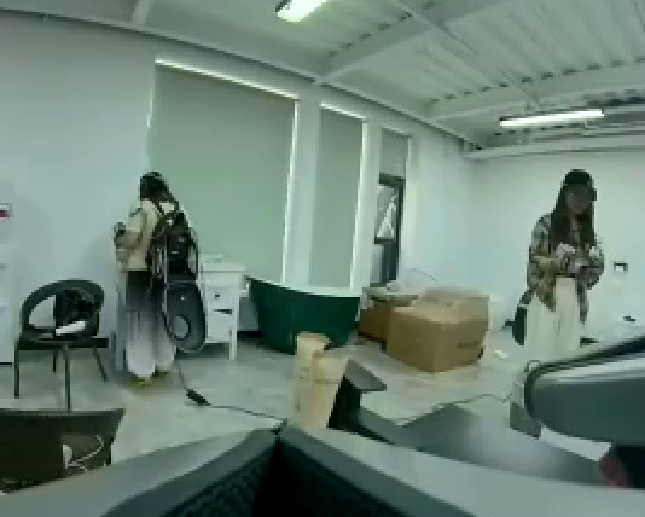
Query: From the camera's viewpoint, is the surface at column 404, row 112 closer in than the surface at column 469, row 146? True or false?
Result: true
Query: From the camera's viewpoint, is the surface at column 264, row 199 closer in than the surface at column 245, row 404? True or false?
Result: false
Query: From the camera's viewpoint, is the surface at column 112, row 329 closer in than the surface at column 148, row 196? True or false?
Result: false
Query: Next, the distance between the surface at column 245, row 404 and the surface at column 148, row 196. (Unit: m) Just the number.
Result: 1.43
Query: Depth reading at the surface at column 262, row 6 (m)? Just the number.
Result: 2.48
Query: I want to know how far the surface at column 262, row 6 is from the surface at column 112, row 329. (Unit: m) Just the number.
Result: 2.85
